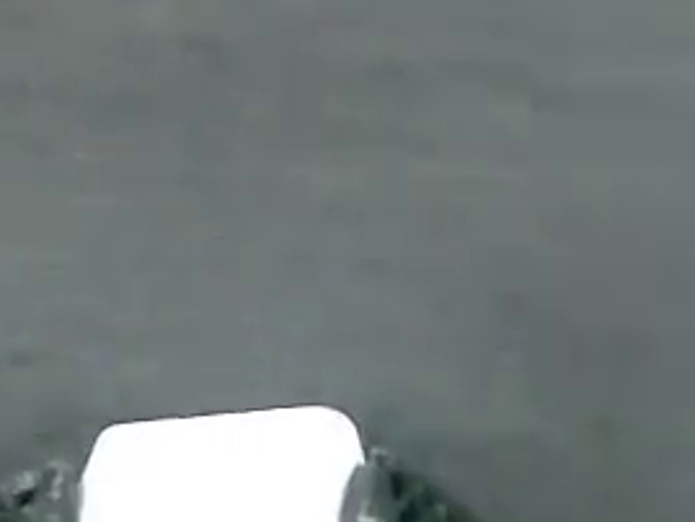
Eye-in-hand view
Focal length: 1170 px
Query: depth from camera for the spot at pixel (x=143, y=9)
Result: approx. 13.8 cm
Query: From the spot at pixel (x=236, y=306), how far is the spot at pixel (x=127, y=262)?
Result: approx. 1.5 cm
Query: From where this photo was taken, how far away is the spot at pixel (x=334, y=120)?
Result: approx. 14.6 cm
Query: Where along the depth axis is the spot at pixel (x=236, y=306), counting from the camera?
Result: approx. 15.4 cm
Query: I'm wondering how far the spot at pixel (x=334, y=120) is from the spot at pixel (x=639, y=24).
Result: approx. 3.8 cm
